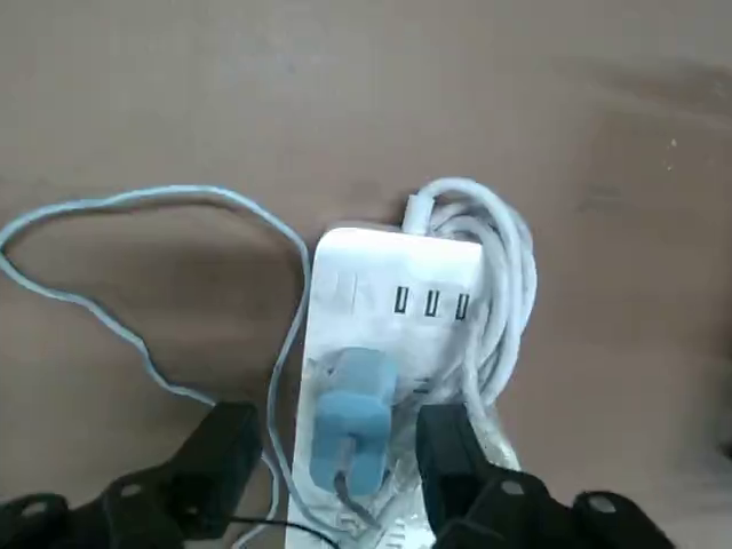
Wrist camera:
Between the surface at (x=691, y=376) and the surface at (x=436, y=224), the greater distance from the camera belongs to the surface at (x=691, y=376).
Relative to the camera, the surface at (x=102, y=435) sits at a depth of 21.0 cm.
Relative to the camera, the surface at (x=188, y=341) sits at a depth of 21.0 cm.
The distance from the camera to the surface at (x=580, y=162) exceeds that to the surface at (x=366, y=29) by 4.6 cm.
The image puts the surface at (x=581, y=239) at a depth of 25.6 cm.
